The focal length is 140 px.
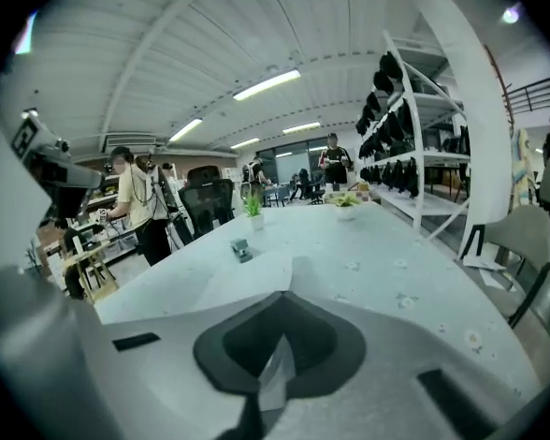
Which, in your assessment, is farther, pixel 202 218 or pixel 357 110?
pixel 357 110

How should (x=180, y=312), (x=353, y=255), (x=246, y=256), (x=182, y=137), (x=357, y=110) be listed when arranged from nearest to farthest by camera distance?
(x=180, y=312)
(x=353, y=255)
(x=246, y=256)
(x=357, y=110)
(x=182, y=137)

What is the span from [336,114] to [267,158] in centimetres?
293.4

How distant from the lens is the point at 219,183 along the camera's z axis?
131.1 centimetres

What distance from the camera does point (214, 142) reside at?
478.2 cm

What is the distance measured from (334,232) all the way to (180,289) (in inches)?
13.62

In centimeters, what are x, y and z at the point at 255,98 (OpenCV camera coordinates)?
(-49.8, -291.2, 277.5)

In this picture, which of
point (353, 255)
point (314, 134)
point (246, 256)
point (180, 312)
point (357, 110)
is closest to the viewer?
point (180, 312)

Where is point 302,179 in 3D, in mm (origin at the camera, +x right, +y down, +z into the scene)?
(768, -1147, 3813)

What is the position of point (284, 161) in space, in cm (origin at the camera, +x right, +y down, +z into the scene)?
(36.8, -228.3, 524.2)

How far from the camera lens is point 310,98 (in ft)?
9.607

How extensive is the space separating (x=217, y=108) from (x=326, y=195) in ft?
9.920

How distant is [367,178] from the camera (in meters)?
1.980

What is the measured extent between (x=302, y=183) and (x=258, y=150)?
103.18 inches

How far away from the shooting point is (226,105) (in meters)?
2.565

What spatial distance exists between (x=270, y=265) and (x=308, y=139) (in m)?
5.780

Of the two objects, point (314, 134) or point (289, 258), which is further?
point (314, 134)

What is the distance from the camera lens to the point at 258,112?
3458 mm

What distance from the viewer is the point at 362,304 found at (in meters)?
0.126

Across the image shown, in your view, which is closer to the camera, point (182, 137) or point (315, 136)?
point (182, 137)

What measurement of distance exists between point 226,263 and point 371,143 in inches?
80.80

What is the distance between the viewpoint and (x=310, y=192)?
397.1cm

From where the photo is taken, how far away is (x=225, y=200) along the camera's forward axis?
140.5 centimetres
